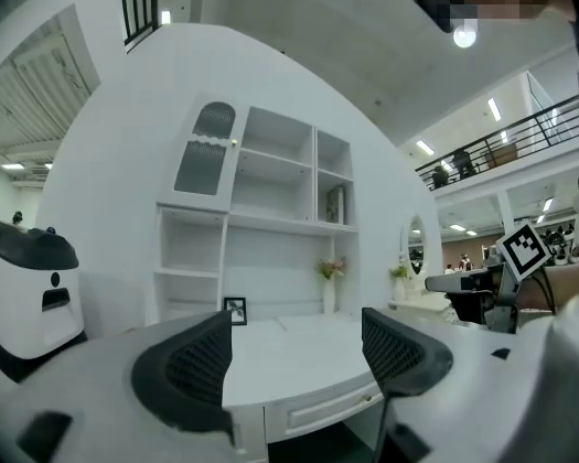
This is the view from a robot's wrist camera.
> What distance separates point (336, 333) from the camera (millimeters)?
665
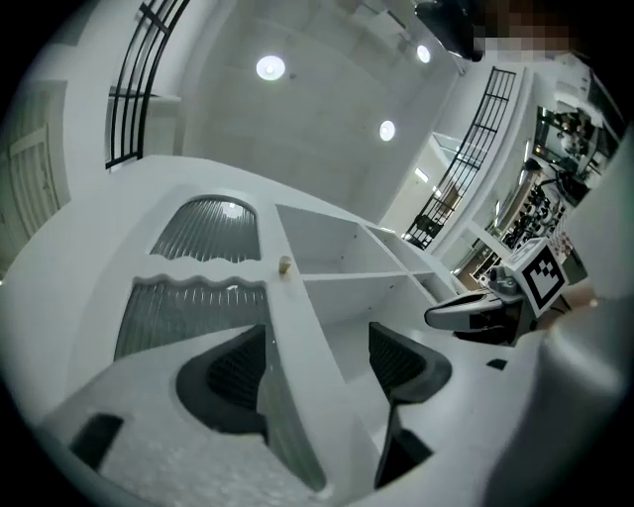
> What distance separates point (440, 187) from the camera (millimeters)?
3711
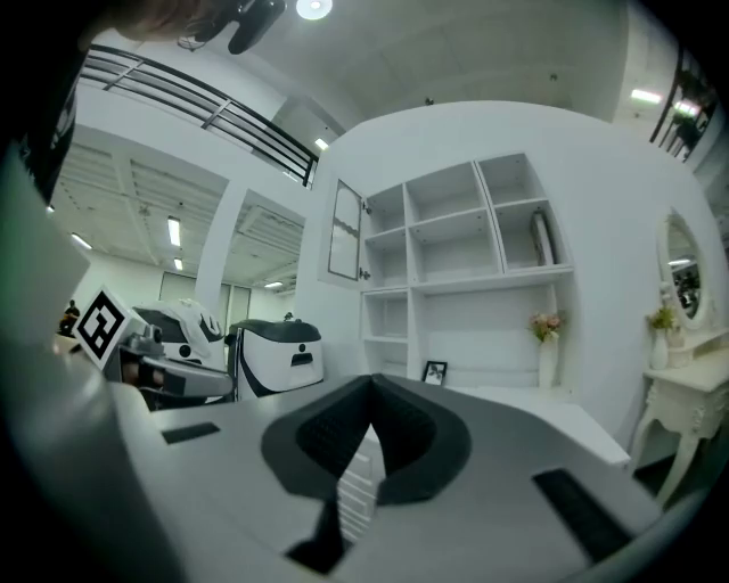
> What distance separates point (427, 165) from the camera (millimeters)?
1126
